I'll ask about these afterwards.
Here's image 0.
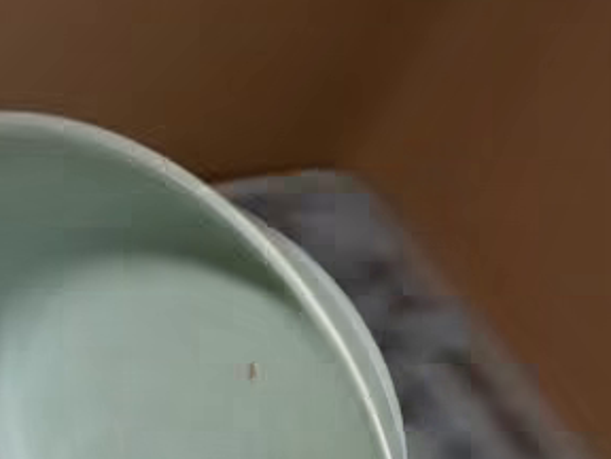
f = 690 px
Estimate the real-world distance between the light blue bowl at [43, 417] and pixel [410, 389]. 334mm or so.
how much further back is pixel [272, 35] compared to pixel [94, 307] Roughly 329mm farther from the camera.
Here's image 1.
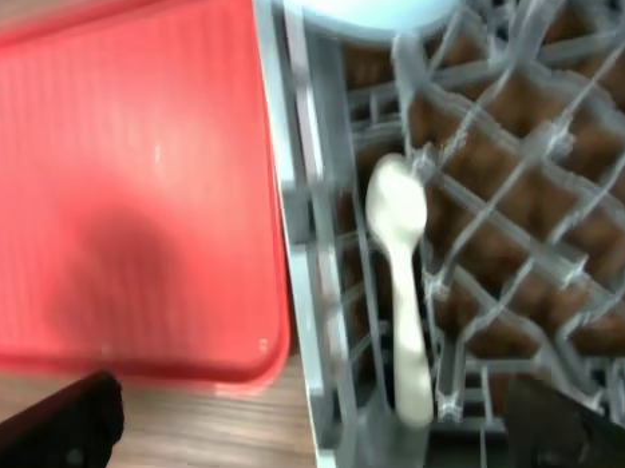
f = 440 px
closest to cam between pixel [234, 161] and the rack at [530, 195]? The nearer one is the rack at [530, 195].
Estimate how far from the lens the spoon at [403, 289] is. It's roughly 251mm from the lens.
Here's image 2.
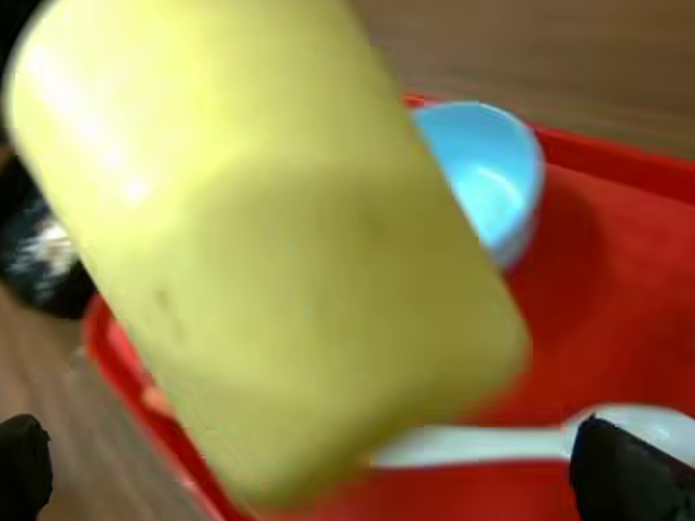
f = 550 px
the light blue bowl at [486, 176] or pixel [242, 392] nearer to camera The closer one is pixel [242, 392].
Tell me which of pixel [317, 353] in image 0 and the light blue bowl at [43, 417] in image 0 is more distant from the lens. That's the light blue bowl at [43, 417] in image 0.
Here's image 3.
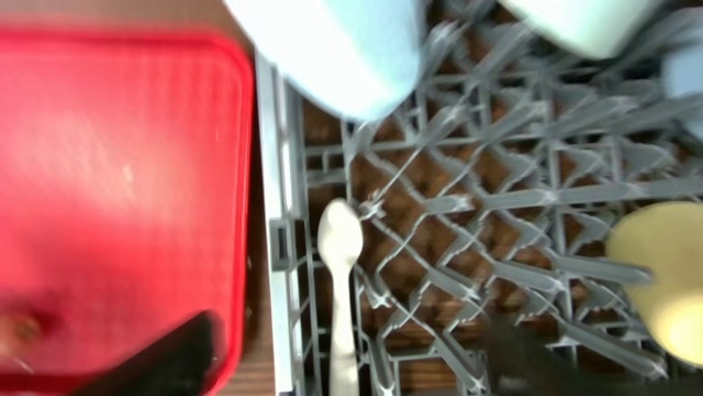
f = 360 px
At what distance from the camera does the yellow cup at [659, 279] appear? Somewhere near 209mm.
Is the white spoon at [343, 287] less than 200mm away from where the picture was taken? No.
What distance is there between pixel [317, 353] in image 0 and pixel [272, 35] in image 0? My estimate is 387mm.
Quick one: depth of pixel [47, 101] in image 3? Roughly 302mm.
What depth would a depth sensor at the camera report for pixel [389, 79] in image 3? Pixel [389, 79] in image 3 sits about 191mm away.
